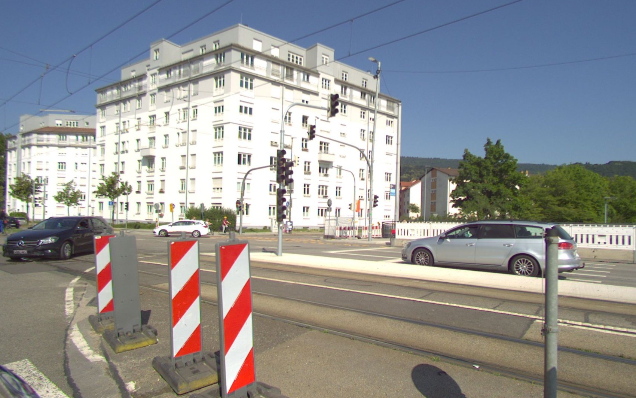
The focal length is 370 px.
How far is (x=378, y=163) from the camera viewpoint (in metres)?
56.5

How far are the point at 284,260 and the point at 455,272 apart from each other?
526cm

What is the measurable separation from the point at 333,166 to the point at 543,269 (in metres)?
42.2

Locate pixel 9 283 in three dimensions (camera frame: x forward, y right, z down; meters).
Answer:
(8.15, -6.72, 1.80)

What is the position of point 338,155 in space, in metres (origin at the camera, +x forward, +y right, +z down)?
(51.16, 2.73, -5.69)

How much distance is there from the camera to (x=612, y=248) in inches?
603

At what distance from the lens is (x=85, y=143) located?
73474mm

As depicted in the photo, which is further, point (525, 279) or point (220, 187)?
point (220, 187)

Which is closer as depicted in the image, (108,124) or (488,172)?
(488,172)

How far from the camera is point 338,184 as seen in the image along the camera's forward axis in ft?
168

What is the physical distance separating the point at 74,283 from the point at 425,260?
352 inches

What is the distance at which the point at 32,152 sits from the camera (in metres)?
72.9

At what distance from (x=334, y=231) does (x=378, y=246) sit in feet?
32.4

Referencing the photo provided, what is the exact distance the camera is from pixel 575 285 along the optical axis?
771cm

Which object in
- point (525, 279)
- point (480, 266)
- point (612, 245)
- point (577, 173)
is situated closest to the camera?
point (525, 279)

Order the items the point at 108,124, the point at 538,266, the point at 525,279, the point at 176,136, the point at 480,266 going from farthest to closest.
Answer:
the point at 108,124, the point at 176,136, the point at 480,266, the point at 538,266, the point at 525,279

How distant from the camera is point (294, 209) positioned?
46.4 meters

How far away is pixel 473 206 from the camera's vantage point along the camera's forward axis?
3619cm

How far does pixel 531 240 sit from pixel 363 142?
46.1 meters

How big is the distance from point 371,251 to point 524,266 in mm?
9998

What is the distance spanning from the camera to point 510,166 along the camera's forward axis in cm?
3985

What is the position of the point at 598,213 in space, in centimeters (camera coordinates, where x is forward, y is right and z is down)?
(4872, 3676, 184)

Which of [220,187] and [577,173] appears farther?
[577,173]
